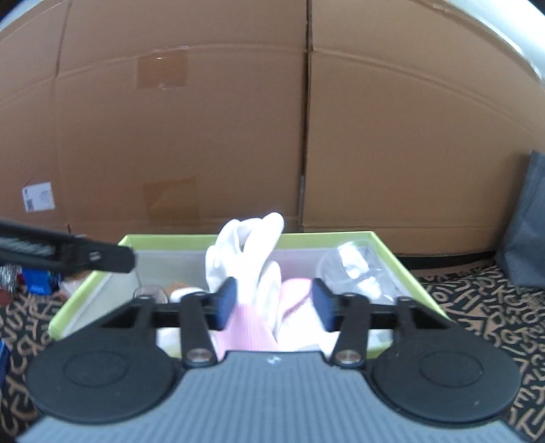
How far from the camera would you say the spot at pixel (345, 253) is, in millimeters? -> 267
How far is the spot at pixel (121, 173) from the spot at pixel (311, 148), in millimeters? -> 241
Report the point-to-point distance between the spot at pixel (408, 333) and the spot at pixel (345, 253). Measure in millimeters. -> 209
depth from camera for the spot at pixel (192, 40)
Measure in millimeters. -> 233
